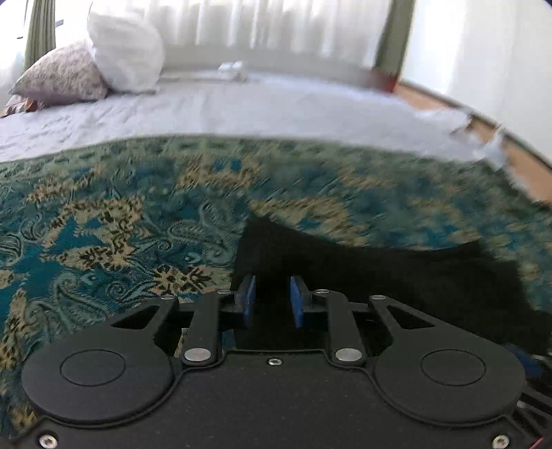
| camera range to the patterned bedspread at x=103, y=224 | 229 mm |
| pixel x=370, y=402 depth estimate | 42 mm |
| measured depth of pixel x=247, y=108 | 630 mm |
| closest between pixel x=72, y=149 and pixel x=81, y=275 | Pixel x=81, y=275 |
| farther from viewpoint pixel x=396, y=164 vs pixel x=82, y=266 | Pixel x=396, y=164 |
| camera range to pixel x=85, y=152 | 348 mm |
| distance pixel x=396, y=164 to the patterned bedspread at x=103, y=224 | 508 mm |
